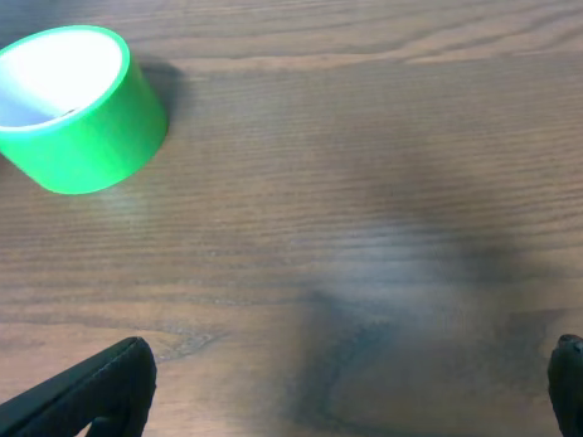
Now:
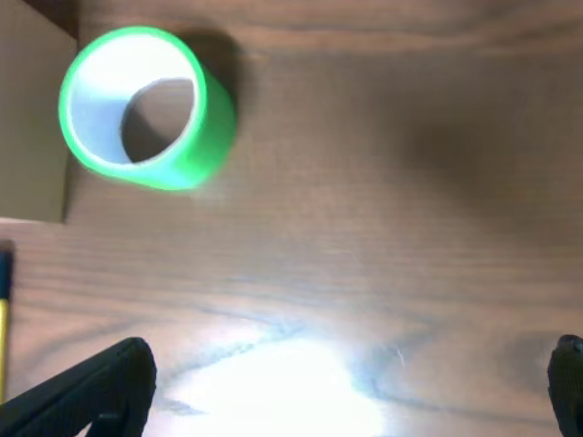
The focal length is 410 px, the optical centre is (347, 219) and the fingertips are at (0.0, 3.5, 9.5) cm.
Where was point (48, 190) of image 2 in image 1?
out of view
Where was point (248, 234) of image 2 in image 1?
[163, 231]
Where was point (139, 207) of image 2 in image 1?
[37, 213]
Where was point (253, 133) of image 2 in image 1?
[183, 138]
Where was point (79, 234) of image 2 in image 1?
out of view
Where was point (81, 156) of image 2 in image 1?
out of view
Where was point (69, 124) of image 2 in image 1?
out of view
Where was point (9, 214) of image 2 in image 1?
out of view
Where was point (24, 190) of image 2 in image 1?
out of view
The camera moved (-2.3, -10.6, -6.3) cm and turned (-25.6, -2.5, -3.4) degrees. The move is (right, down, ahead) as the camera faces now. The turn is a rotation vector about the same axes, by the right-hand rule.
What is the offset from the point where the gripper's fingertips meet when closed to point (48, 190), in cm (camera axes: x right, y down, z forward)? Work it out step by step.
In image 1: out of view, so can't triangulate
Estimated depth ~ 26.2 cm
Right of the camera ~ -19.4 cm
Down from the camera ~ -1.9 cm
From the fingertips = (right, down, depth) - fingertips = (-19.4, -1.9, 26.2) - (0.0, 3.5, 9.5) = (-19.4, -5.4, 16.7) cm
Between the fingers? no
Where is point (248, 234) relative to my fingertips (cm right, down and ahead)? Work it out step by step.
In image 1: (163, 231)
Lens distortion: small
Without the rotation = (163, 231) rotated by (25.6, 2.5, 3.4) degrees = (173, 27)
Shift in y = 27 - 234 = -207 px
Pixels from centre = 27 - 219 = -192 px
Depth = (focal length * move down - pixels from centre * move ahead) / shift = (410 * (-10.6) - (-192) * (-6.3)) / (-207) = (-4346 - 1209.6) / (-207) = -5555.6 / (-207) = 26.8 cm
Right of the camera = (x - centre x) * depth / focal length = (248 - 347) * 26.8 / 410 = -6.5 cm
Down from the camera = (y - centre y) * depth / focal length = (234 - 219) * 26.8 / 410 = 1.0 cm
From the fingertips = (right, down, depth) - fingertips = (-6.5, 1.0, 26.8) - (0.0, 3.5, 9.5) = (-6.5, -2.5, 17.3) cm
Between the fingers? no
